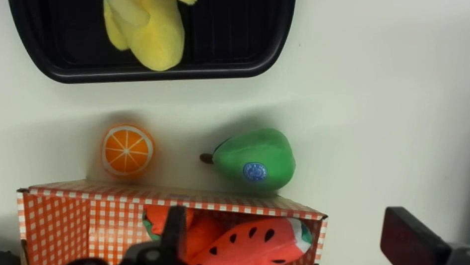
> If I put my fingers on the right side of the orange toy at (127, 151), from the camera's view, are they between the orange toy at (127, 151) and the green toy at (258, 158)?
yes
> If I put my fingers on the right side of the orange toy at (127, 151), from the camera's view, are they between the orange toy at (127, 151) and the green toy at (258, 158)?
yes
